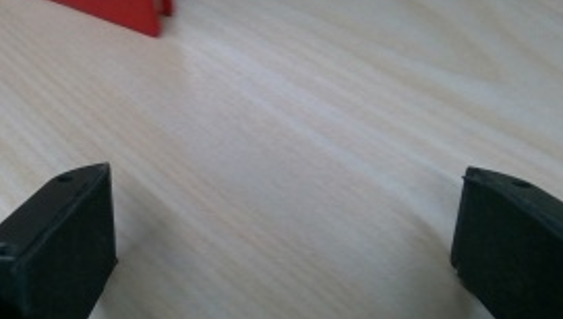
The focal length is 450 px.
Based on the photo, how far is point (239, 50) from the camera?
0.130 m

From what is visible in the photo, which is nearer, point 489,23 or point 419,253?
point 419,253

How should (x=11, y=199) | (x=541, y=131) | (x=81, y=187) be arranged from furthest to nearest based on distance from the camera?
(x=541, y=131) → (x=11, y=199) → (x=81, y=187)

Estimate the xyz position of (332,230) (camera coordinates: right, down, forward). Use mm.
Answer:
(12, 17, 107)

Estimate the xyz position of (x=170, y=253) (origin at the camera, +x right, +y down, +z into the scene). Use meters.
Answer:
(-0.025, 0.022, 0.101)

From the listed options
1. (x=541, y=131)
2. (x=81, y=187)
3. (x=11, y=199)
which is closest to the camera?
(x=81, y=187)

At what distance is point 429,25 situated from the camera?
0.457 feet

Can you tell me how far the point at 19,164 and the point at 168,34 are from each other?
0.183 ft

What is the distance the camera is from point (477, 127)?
12.4 cm

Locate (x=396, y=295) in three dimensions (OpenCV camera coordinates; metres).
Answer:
(0.025, 0.030, 0.102)

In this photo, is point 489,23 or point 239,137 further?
point 489,23

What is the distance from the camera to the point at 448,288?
0.340 ft

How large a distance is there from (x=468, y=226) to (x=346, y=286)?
0.030 m

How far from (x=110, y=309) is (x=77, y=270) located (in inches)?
1.28

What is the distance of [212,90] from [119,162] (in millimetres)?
32

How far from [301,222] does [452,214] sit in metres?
0.036

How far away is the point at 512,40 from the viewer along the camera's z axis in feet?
0.456

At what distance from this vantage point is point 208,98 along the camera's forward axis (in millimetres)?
122

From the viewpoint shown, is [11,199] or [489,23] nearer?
[11,199]

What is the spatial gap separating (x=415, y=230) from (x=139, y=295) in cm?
6.5

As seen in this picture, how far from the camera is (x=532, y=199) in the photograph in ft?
0.243

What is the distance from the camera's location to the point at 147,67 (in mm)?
125

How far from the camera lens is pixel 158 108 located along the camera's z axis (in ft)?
0.392
